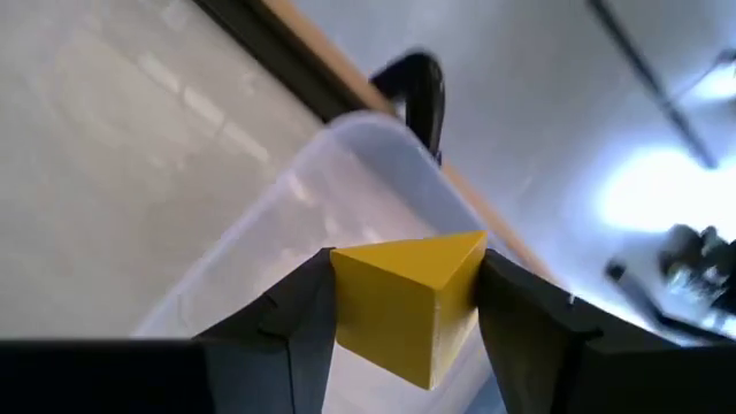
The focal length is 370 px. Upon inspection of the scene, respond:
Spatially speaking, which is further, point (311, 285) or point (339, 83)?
point (339, 83)

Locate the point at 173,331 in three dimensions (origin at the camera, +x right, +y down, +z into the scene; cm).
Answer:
(-10.6, 6.8, 20.2)

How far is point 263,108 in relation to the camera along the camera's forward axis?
211mm

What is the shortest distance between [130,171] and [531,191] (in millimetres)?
1298

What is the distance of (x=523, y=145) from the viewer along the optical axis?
4.159ft

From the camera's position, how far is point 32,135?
0.578 ft

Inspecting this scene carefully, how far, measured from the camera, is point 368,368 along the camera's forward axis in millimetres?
229

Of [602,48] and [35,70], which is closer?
[35,70]

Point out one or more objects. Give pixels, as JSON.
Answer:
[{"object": "clear tray", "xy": [344, 183]}]

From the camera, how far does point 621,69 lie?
1.435 m

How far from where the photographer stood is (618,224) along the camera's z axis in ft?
4.754

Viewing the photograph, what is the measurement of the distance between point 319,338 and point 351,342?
21 mm

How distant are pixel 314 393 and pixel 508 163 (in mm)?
1282

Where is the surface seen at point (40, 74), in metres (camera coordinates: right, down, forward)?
(-0.155, -0.063, 0.176)

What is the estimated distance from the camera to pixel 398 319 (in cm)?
8.7

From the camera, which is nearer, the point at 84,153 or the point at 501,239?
the point at 84,153

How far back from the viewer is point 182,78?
196 mm

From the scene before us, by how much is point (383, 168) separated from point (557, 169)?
4.248 ft
